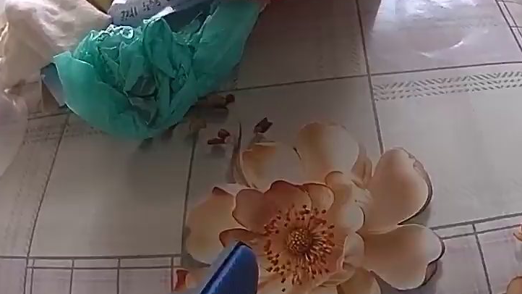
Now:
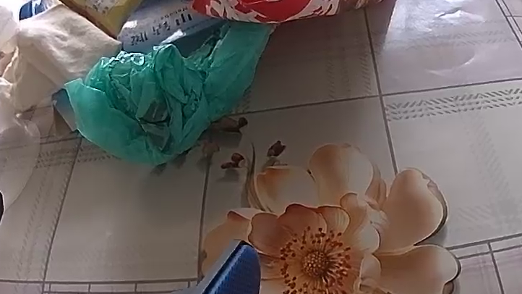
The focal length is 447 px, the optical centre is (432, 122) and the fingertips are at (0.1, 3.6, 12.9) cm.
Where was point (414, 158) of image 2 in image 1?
[400, 138]
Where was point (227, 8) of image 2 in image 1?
out of view
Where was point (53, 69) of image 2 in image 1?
[43, 44]
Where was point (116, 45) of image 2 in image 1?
[106, 19]
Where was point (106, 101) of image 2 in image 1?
[94, 75]
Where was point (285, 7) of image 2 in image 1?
out of view
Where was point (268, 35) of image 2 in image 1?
[258, 12]
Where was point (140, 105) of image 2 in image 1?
[128, 79]
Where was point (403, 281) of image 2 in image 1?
[386, 260]
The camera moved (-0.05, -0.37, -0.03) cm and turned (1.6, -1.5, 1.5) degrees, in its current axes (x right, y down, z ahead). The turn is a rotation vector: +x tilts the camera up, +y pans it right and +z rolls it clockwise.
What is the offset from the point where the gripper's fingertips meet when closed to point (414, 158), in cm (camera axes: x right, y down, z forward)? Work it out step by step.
Same point in image 1: (400, 138)
Lens distortion: small
With the camera's turn undone = (400, 138) rotated by (-1.6, 1.5, -1.5) degrees = (412, 151)
Disparity in y = 151 - 158 = -7 px, too small to triangulate
Estimated depth ≈ 22.5 cm
Right of the camera = (x - centre x) × depth / focal length = (414 - 432) × 22.5 / 447 = -0.9 cm
Down from the camera = (y - centre y) × depth / focal length = (158 - 122) × 22.5 / 447 = 1.8 cm
From the fingertips = (right, down, depth) - fingertips = (-0.9, 1.8, 22.5) - (0.1, 3.6, 12.9) = (-1.0, -1.8, 9.6) cm
Between the fingers? no
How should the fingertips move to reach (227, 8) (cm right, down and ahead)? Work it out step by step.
Same point in image 1: out of view, so can't triangulate
Estimated depth ≈ 20.6 cm
Right of the camera ≈ -10.5 cm
Down from the camera ≈ -5.8 cm
From the fingertips = (right, down, depth) - fingertips = (-10.5, -5.8, 20.6) - (0.1, 3.6, 12.9) = (-10.6, -9.4, 7.7) cm
Between the fingers? no
